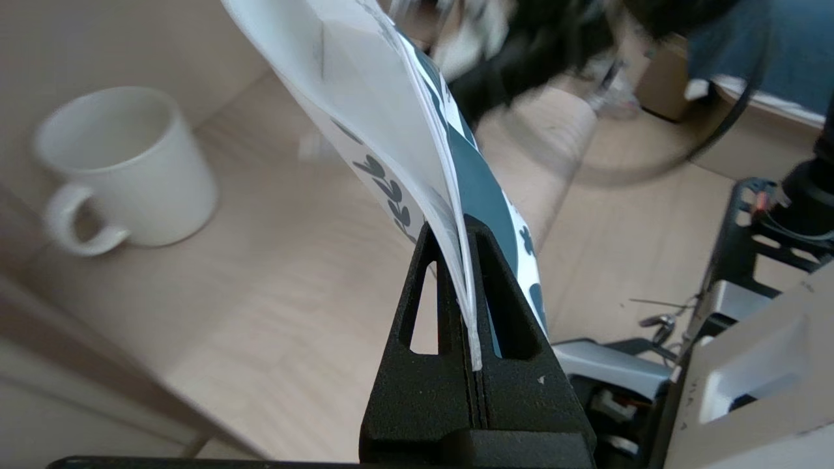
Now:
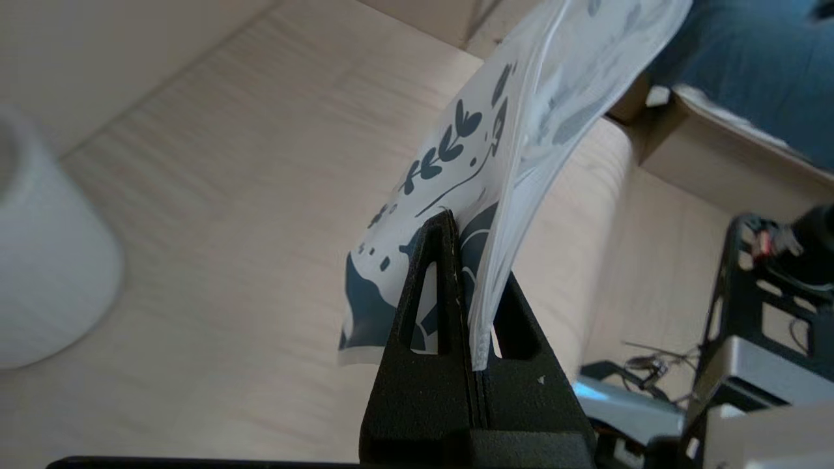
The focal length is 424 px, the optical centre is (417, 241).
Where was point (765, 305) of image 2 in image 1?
[759, 255]
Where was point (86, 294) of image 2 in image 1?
[197, 207]
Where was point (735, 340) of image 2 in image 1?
[723, 283]
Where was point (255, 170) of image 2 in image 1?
[300, 141]
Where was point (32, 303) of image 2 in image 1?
[171, 204]
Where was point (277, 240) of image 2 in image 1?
[312, 182]
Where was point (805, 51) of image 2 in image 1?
out of view
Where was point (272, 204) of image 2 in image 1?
[310, 161]
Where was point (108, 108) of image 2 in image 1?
[209, 108]
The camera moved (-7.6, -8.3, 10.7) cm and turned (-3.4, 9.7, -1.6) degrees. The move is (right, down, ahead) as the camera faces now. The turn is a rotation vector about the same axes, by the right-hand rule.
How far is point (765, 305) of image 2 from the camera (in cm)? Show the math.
Match in image 1: (759, 255)
Lens distortion: small
With the camera's turn undone = (759, 255) rotated by (3.4, -9.7, 1.6) degrees = (654, 237)
Parallax in x = 654 − 765 = -111 px
Pixels from centre = 654 − 417 = 237 px
Depth = (focal length × move right − pixels from centre × move ahead) / parallax = (424 × (-7.6) − 237 × 10.7) / (-111) = (-3222.4 − 2535.9) / (-111) = -5758.3 / (-111) = 51.9 cm
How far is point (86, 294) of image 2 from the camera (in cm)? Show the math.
Match in image 1: (197, 207)
Lens distortion: small
With the camera's turn undone = (197, 207) rotated by (3.4, -9.7, 1.6) degrees = (95, 168)
Parallax in y = 168 − 294 = -126 px
Pixels from centre = 168 − 241 = -73 px
Depth = (focal length × move down − pixels from centre × move ahead) / parallax = (424 × (-8.3) − (-73) × 10.7) / (-126) = (-3519.2 − (-781.1)) / (-126) = -2738.1 / (-126) = 21.7 cm
